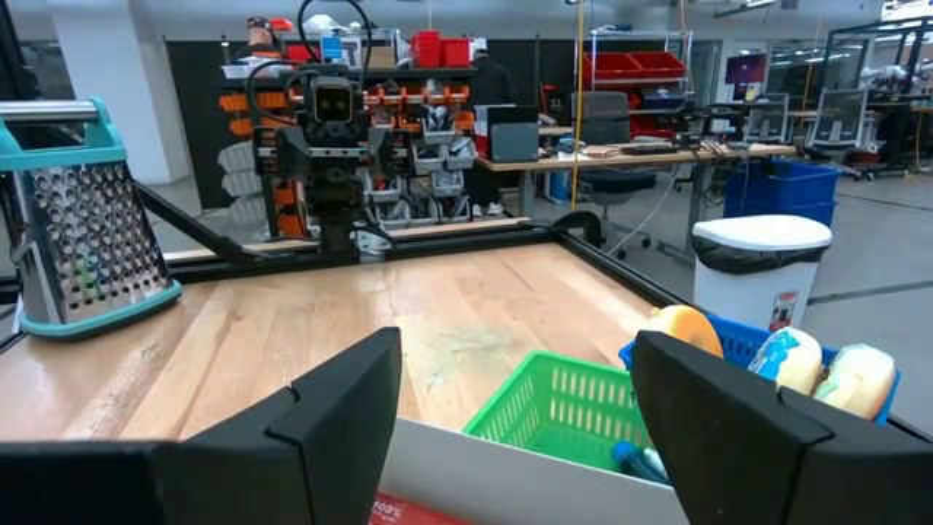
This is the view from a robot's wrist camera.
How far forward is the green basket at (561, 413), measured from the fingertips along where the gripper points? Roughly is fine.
Roughly 19 centimetres ahead of the tips.
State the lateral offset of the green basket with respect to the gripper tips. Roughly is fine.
About 6 centimetres right, I think.
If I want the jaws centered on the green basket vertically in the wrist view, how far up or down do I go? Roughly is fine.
Around 17 centimetres down, I think.
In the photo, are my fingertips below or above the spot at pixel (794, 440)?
The fingertips appear above the spot at pixel (794, 440) in the photo.
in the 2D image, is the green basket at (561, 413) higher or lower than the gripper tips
The green basket at (561, 413) is lower in the 2D image.
